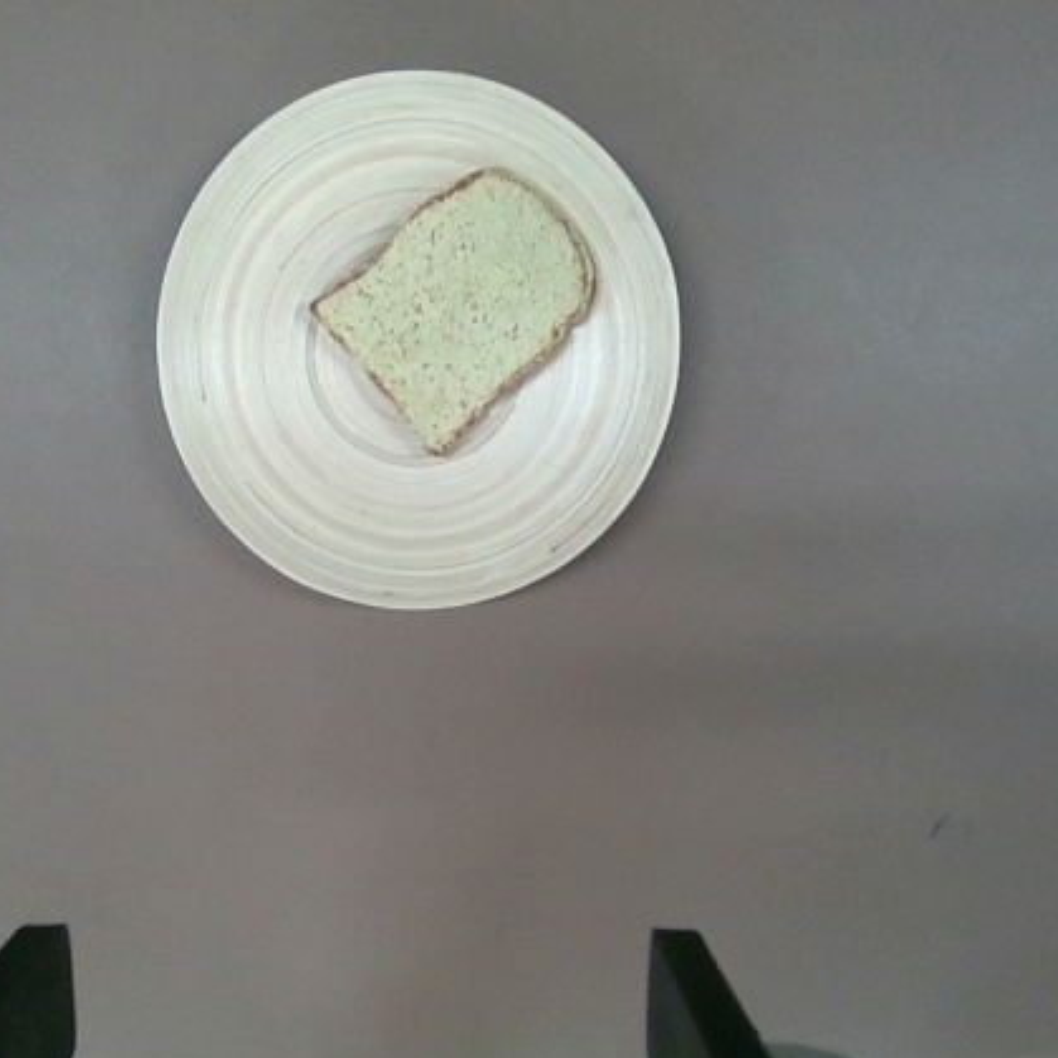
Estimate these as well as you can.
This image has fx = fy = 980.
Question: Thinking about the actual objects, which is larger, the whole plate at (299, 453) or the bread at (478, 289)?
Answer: The whole plate.

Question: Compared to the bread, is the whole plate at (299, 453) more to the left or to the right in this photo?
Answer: Left.

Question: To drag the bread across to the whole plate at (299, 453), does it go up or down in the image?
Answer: Down.

